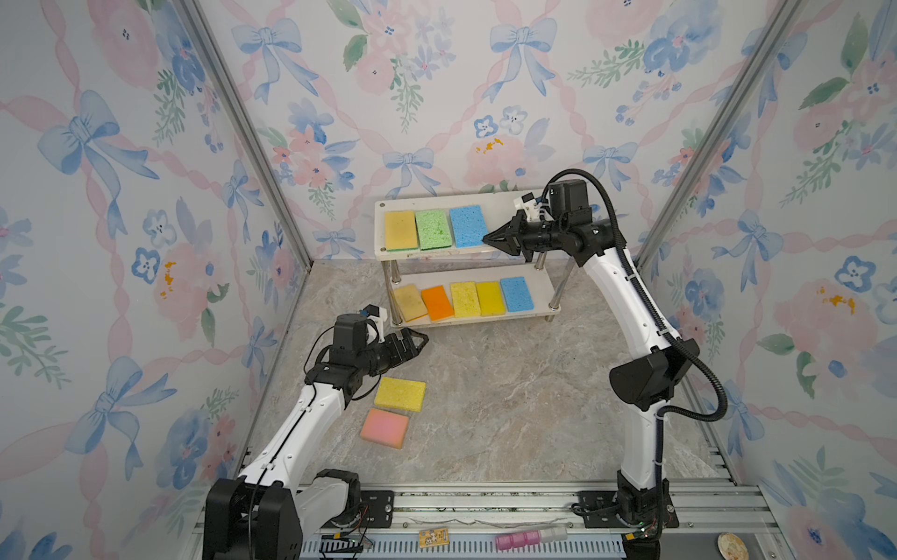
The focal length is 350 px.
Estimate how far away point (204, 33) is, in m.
0.73
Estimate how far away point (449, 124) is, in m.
0.91
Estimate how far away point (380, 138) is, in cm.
93.7
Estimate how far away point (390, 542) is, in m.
0.72
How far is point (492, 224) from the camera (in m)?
0.83
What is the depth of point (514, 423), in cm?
87.9
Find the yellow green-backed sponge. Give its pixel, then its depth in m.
(401, 229), 0.792 m
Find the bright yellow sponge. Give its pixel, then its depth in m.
(489, 292), 1.045 m
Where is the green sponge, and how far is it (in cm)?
(433, 226), 79.5 cm
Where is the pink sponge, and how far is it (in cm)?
(389, 430), 85.4 cm
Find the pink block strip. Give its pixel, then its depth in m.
(551, 535), 0.699 m
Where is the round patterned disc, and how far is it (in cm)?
(730, 546), 71.2 cm
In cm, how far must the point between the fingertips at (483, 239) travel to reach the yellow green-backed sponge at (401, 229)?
18.8
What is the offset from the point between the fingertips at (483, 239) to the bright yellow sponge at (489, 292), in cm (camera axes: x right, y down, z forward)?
4.1, 11.4, 27.0
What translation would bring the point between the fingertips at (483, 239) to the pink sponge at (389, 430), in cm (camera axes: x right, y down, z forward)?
-22.4, 45.3, 7.9
